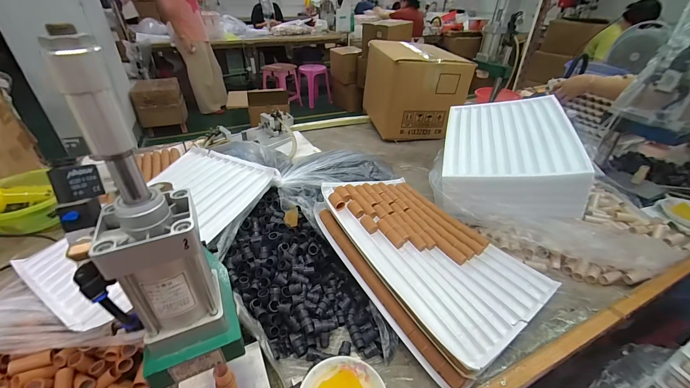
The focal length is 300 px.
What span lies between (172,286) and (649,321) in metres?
1.46

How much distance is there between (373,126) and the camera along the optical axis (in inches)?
56.47

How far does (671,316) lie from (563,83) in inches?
34.35

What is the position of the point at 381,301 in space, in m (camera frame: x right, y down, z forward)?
(0.067, 0.199, 0.554)

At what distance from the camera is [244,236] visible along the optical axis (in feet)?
2.15

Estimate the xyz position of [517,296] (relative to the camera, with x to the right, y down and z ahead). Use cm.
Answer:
(33.2, 19.8, 58.0)

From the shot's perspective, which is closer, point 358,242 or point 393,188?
point 358,242

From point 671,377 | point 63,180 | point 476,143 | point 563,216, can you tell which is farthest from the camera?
point 476,143

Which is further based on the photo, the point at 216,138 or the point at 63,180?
the point at 216,138

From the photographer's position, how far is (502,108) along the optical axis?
976mm

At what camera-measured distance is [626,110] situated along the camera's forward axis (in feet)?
2.90

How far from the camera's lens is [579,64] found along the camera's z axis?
1.75 metres

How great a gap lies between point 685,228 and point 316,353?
3.461 ft

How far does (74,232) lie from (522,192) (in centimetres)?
80.1

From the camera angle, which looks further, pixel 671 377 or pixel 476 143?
pixel 476 143

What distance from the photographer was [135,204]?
0.24 metres

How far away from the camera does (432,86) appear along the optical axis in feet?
3.77

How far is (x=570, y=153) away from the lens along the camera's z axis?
27.90 inches

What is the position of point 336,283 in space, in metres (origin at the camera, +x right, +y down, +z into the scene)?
(-0.018, 0.189, 0.633)

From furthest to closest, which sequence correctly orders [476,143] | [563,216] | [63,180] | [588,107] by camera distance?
1. [588,107]
2. [476,143]
3. [563,216]
4. [63,180]

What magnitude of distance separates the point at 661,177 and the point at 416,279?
42.45 inches

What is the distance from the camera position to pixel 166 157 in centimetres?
110.7

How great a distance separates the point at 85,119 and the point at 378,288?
0.49 m
